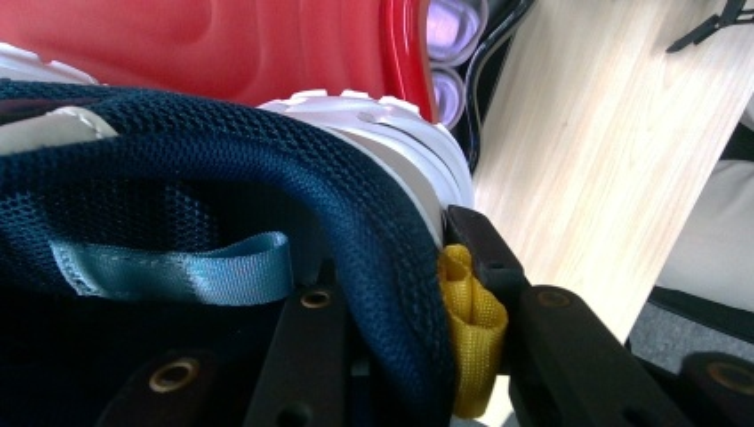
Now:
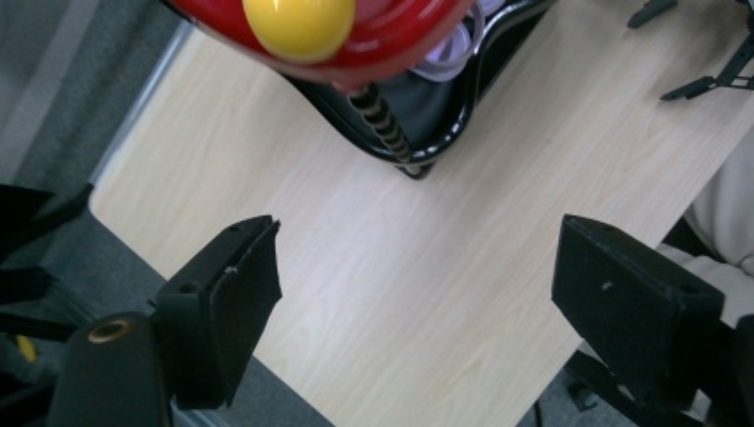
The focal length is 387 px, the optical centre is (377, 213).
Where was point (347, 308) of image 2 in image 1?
hidden
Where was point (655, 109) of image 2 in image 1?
[665, 60]
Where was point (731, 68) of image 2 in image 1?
[733, 2]
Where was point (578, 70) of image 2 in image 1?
[575, 46]
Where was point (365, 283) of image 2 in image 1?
hidden
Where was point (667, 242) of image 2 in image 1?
[729, 157]
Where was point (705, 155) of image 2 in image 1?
[732, 89]
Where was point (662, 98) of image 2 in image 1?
[668, 51]
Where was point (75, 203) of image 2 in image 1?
hidden
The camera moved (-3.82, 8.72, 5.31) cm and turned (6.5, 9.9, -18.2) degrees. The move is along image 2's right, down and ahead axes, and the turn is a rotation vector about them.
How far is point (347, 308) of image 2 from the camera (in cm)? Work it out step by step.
In image 1: hidden, so can't triangulate
Depth ≈ 45.6 cm
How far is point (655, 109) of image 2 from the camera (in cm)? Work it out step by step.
In image 1: (665, 60)
Lens distortion: small
Without the rotation = (665, 60) rotated by (-6.5, -9.9, 18.2) degrees = (589, 196)
Parallax in y = 196 - 109 = 87 px
Pixels from centre = 196 - 213 = -17 px
Depth = (focal length × move down - pixels from centre × move ahead) / parallax = (387 × 8.72 - (-17) × 5.31) / 87 = (3374.64 - (-90.27)) / 87 = 3464.91 / 87 = 39.8 cm
